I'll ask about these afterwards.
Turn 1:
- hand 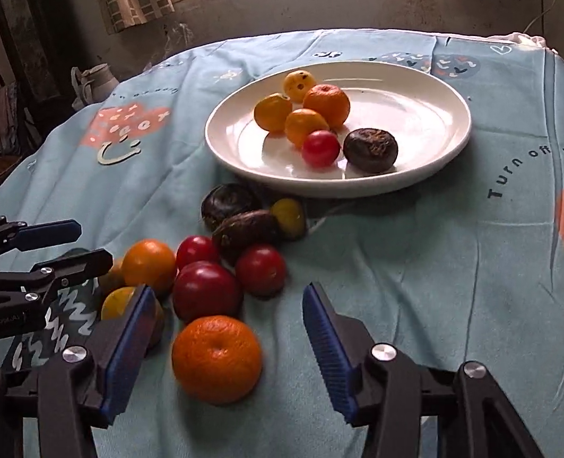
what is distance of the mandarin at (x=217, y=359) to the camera 0.137 m
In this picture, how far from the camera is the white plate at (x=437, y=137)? 0.260 m
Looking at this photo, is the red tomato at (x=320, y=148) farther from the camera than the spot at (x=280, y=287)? yes
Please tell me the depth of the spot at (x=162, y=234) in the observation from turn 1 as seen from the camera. 0.249 m
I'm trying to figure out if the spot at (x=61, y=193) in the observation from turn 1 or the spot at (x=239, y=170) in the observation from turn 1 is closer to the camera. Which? the spot at (x=239, y=170) in the observation from turn 1
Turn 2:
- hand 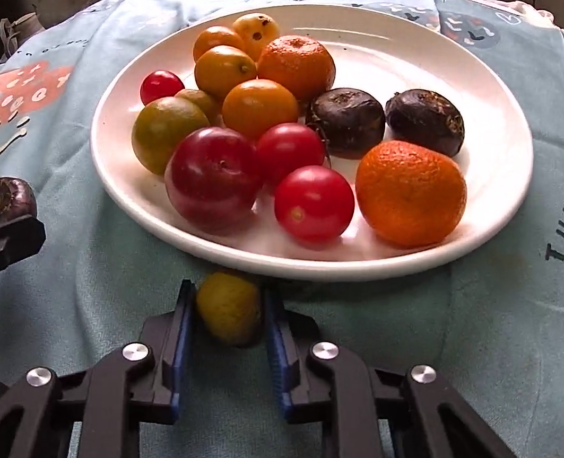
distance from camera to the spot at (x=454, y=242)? 0.097 m
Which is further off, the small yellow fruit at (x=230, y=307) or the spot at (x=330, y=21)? the spot at (x=330, y=21)
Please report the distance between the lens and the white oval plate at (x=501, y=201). 0.110 m
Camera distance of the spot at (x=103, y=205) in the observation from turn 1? 0.292 m
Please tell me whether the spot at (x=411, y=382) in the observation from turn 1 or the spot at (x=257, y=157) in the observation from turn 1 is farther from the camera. the spot at (x=257, y=157) in the observation from turn 1
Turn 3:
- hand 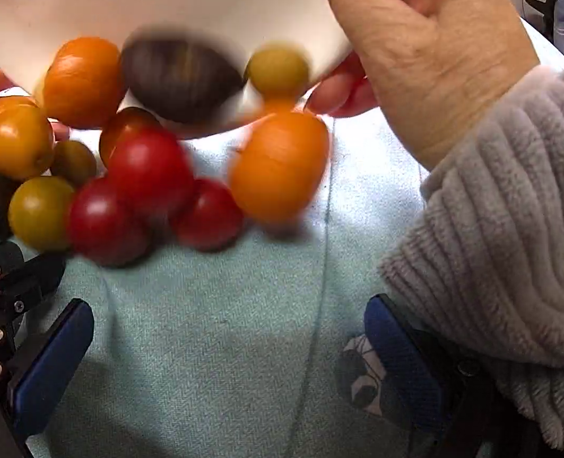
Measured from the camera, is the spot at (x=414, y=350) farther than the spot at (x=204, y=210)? no
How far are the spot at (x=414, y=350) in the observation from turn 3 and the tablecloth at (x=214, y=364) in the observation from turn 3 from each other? 0.064 m
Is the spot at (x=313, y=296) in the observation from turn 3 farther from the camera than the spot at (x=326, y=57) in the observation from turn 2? no
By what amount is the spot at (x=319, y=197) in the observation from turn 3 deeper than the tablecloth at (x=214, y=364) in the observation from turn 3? 0.039 m
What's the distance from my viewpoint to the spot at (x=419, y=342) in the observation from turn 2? 0.111 m
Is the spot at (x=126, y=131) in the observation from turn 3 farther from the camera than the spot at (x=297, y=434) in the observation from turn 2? yes
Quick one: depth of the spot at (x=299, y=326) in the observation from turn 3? 0.110 m
